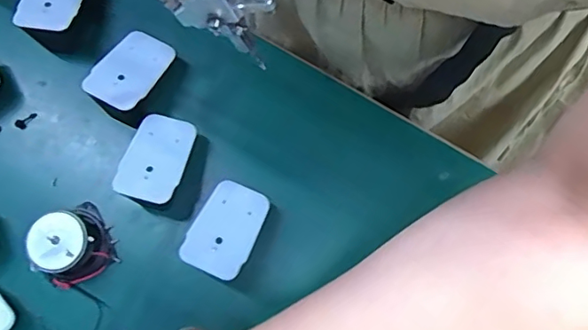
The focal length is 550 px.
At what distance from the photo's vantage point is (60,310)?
0.400m

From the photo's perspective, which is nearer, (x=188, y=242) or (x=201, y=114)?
(x=188, y=242)

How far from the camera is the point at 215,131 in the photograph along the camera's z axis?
0.463 m

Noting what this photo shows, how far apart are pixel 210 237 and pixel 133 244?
7.7cm

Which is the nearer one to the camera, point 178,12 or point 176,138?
point 178,12

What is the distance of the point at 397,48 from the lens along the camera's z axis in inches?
13.84

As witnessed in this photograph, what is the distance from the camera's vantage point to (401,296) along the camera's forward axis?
0.719 ft

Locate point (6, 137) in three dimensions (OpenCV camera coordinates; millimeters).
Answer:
(-232, -22, 442)

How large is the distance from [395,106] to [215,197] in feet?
0.548

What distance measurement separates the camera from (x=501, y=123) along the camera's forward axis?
18.45 inches

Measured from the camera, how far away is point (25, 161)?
0.438 metres

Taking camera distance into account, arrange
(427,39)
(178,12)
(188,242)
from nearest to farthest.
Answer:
(178,12) → (427,39) → (188,242)

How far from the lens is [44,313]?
398 mm

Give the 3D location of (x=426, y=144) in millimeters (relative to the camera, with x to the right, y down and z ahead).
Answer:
(113, -18, 464)

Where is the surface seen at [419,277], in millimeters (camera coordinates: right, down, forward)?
(50, 45, 220)

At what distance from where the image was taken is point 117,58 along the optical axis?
0.423 m

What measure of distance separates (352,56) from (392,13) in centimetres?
7.9

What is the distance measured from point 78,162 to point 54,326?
127mm

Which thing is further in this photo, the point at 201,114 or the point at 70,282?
the point at 201,114

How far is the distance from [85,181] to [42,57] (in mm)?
117

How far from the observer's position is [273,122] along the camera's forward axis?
0.476 meters

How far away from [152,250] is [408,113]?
0.766ft

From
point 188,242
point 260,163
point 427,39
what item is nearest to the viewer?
point 427,39
